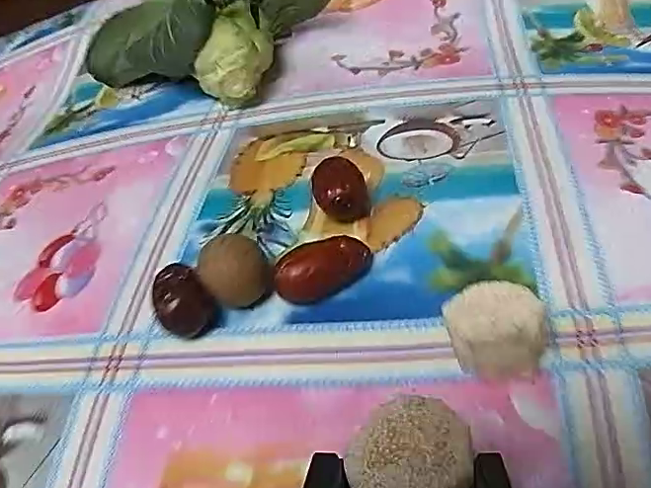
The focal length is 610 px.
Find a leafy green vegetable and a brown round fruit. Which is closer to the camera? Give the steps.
Leafy green vegetable: at (213, 27), depth ≈ 26.4 cm
Brown round fruit: at (236, 271), depth ≈ 17.8 cm
Comparison: 17.8 < 26.4
Closer: brown round fruit
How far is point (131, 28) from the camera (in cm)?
28.8
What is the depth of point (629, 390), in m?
0.151
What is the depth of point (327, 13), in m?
0.323
